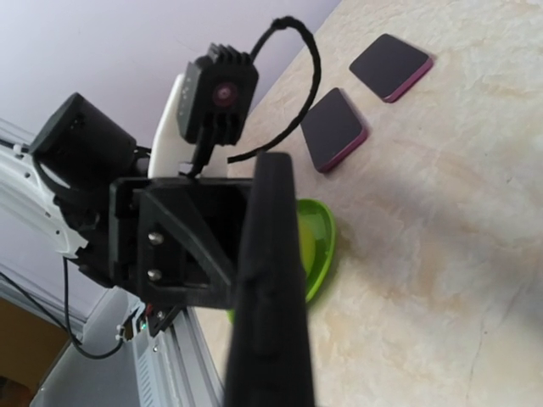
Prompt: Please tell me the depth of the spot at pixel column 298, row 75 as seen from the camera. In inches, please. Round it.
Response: About 28 in

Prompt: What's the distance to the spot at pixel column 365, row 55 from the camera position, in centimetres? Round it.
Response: About 55 cm

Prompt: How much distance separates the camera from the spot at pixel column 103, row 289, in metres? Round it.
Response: About 0.84 m

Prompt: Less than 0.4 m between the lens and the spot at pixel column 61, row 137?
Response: Yes

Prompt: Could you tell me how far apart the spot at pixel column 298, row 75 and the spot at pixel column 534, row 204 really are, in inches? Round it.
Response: About 20 in

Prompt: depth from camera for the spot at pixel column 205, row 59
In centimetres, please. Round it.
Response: About 21 cm

